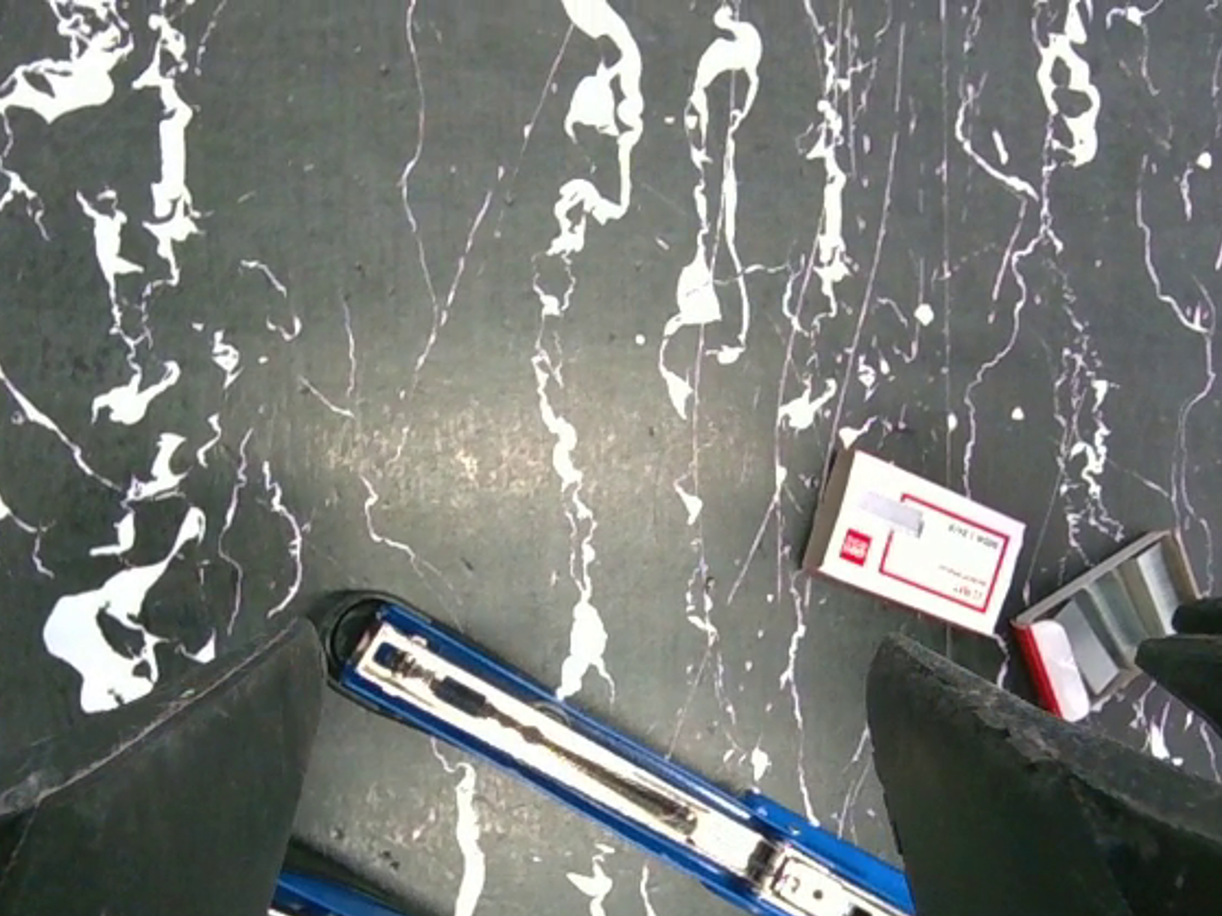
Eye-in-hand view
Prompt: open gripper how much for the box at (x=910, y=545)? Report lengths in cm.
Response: About 3.9 cm

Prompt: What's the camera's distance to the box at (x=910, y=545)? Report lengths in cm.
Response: About 29.5 cm

